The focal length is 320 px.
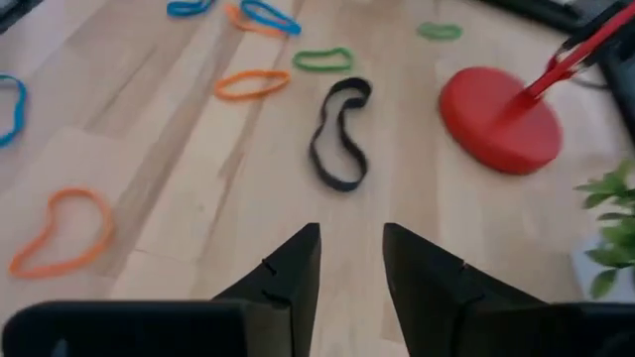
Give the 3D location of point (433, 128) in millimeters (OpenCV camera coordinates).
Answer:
(125, -57, 353)

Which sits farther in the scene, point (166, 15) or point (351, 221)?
point (166, 15)

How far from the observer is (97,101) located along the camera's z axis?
0.266 meters

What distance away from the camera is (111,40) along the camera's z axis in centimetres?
30.1

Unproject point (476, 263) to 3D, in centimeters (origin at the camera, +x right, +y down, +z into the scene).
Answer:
(13.9, 7.3, 28.1)

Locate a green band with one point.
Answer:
[324,59]

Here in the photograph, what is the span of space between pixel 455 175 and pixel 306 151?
0.156 meters

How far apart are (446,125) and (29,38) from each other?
409 millimetres

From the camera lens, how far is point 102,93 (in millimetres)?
271

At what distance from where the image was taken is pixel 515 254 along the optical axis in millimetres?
297

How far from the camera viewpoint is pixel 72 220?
21.7 cm

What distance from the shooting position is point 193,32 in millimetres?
334

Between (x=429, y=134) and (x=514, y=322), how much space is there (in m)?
0.324

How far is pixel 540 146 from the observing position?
345 mm

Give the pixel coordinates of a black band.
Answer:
[340, 134]

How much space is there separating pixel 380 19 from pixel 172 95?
0.298 metres

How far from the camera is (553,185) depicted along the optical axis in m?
0.355

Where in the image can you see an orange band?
(251,84)

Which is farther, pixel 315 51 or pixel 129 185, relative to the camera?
pixel 315 51

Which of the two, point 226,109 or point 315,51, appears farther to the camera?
point 315,51
